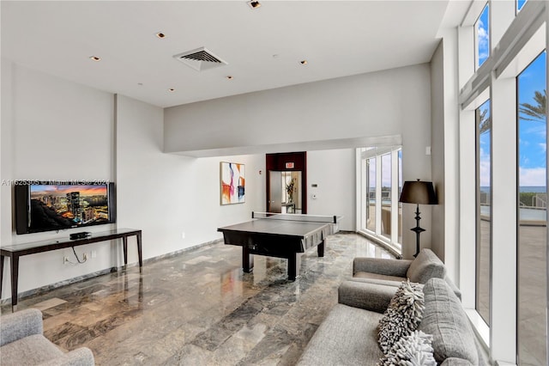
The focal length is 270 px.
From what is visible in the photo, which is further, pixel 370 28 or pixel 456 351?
pixel 370 28

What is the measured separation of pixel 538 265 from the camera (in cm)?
365

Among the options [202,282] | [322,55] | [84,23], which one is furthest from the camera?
[202,282]

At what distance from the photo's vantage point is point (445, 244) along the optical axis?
3.16 meters

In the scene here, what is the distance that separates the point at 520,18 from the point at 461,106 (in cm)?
144

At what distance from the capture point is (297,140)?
4664 mm

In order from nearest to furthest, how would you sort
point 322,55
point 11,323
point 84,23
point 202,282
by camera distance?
point 11,323, point 84,23, point 322,55, point 202,282

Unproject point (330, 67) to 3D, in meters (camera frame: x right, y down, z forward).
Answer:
(0.82, -1.68, 3.98)

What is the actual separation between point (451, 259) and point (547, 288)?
5.91 ft

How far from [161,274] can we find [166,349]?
2409 mm

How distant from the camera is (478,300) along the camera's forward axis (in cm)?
303

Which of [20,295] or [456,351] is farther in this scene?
[20,295]

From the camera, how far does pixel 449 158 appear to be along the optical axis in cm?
317

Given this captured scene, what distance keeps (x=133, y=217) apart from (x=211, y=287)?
2.36m

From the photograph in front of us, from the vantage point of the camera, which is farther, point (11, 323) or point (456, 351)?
point (11, 323)

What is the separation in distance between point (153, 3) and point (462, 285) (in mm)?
4326

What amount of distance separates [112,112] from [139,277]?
303cm

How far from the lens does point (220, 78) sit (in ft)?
14.4

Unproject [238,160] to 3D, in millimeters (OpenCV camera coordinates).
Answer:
(-1081, -690, 8297)

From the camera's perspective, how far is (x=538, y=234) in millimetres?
2895

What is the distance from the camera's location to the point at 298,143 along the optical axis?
4.80 metres

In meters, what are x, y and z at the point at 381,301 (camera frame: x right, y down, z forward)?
(0.88, 0.98, 2.26)

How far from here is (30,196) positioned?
3.89m
